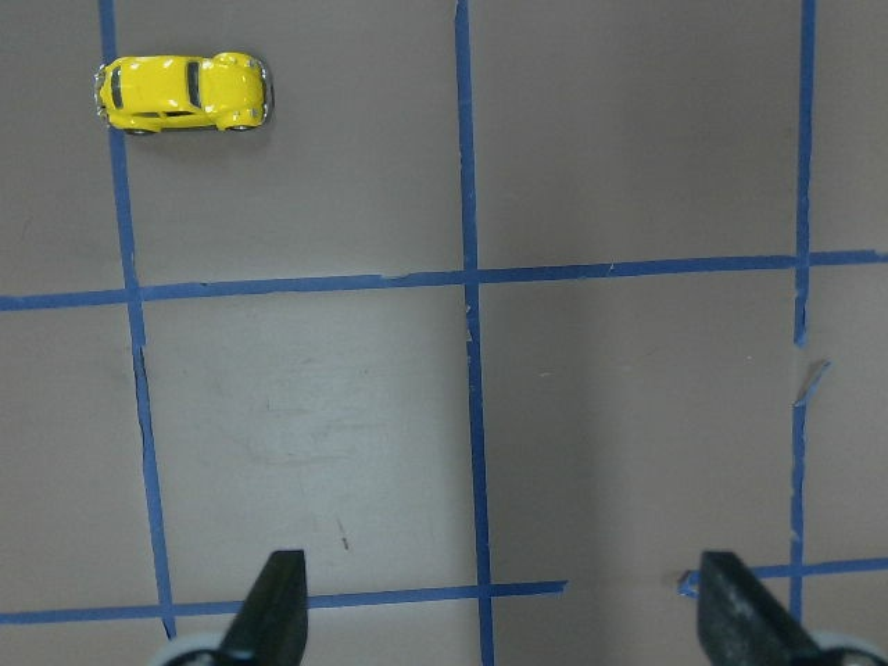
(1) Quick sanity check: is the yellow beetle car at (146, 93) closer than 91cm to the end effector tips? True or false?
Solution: True.
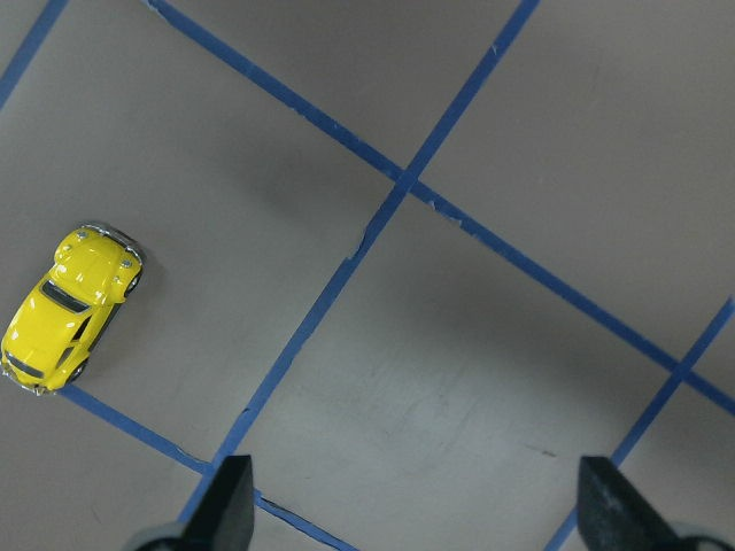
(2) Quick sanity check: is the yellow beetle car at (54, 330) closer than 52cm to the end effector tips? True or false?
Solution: True.
